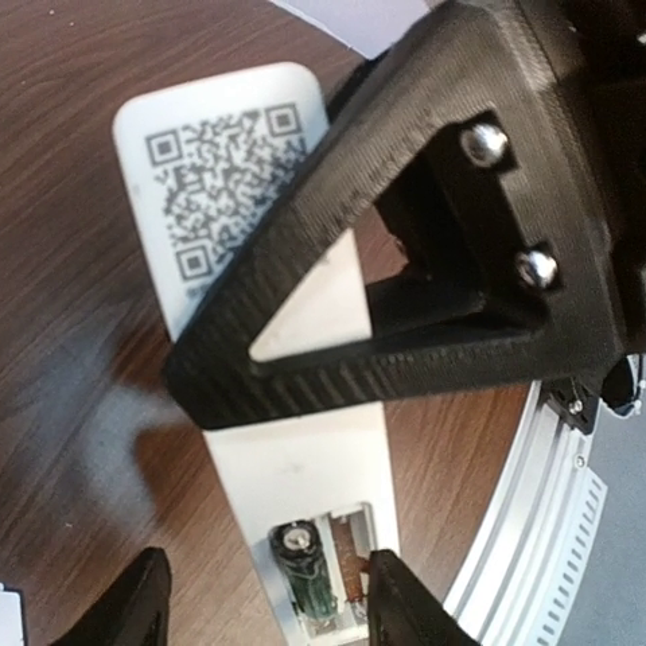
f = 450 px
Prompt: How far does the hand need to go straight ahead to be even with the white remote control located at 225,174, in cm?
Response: 1.1 centimeters

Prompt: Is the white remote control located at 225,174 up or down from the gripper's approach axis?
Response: up

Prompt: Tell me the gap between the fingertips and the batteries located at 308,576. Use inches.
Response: 0.4 inches

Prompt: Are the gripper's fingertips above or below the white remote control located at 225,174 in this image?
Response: below

